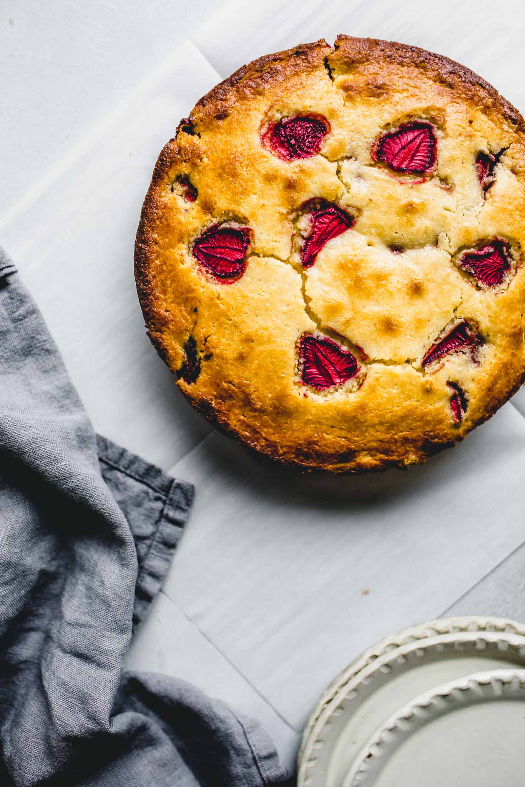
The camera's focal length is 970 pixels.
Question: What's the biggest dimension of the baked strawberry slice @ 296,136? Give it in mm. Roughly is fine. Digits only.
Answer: 37

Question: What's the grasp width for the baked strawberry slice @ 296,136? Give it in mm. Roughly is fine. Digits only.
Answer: 22

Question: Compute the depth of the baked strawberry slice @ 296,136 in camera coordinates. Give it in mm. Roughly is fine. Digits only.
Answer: 521

